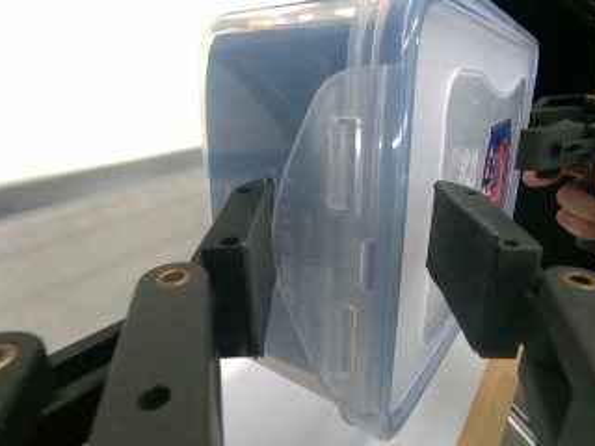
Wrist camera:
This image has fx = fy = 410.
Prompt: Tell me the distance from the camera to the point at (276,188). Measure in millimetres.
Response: I'd estimate 142 mm.

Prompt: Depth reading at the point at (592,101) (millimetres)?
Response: 247 mm, roughly.

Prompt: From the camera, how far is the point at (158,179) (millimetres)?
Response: About 403 mm from the camera.

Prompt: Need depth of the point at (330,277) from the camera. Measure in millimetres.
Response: Its depth is about 135 mm.

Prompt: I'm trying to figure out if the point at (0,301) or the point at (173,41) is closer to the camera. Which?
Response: The point at (0,301) is the nearer one.

